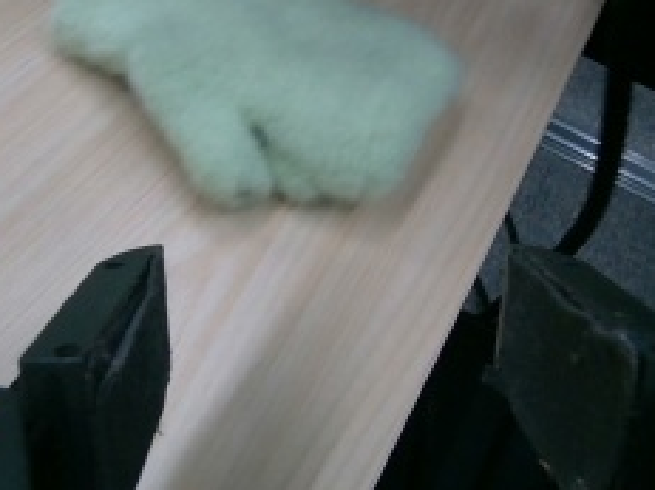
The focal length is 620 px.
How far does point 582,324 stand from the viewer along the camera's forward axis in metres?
0.079

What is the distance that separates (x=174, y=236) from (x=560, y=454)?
0.348 feet

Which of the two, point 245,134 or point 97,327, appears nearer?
point 97,327

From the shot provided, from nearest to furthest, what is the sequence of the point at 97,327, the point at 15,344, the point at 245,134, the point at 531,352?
the point at 97,327
the point at 531,352
the point at 15,344
the point at 245,134

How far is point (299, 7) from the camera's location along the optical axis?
190 millimetres

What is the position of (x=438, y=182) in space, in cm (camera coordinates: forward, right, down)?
(18.6, 3.3, -1.9)

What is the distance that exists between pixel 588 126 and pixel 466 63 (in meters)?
1.272

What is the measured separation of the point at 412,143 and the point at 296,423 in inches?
3.29

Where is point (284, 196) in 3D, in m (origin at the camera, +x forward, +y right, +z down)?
(0.171, -0.012, -0.013)

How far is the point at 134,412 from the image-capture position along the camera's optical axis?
0.080 metres

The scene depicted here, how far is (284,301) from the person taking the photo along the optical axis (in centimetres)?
15.4

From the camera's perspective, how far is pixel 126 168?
165mm

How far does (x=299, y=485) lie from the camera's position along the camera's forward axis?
13.2 centimetres

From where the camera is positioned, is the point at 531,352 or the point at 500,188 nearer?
the point at 531,352

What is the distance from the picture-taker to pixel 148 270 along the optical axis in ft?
0.294

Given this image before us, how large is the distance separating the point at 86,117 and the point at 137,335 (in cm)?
11.2

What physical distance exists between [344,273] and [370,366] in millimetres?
26

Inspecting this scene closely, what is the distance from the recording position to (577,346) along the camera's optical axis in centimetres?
8.1

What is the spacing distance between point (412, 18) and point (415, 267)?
0.341 ft

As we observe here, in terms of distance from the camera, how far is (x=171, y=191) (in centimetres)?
16.4

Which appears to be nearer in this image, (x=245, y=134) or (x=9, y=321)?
(x=9, y=321)

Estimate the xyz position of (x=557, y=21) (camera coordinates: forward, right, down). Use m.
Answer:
(0.240, 0.087, -0.086)

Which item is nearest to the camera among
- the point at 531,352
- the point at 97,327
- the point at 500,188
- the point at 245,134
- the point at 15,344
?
the point at 97,327
